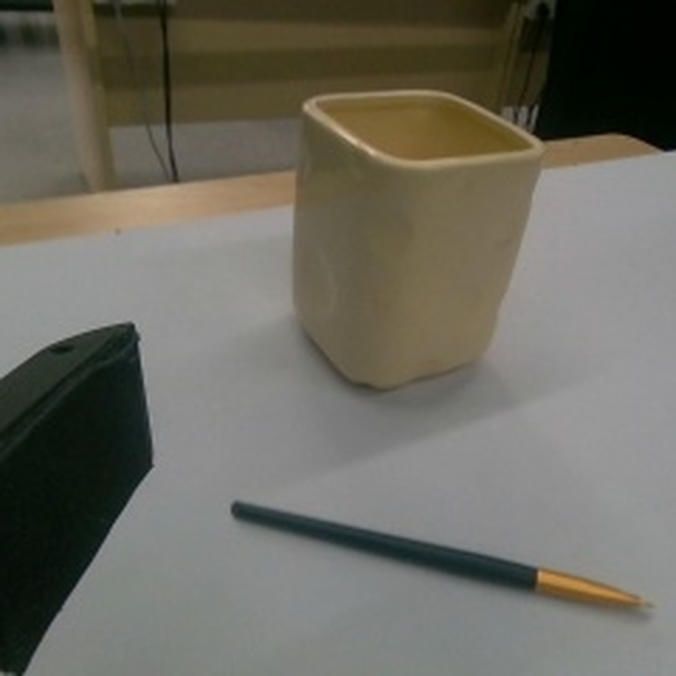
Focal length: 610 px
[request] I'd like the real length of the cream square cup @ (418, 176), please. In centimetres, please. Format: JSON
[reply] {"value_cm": 13.7}
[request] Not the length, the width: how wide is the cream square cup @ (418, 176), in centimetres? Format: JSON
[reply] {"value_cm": 9.7}
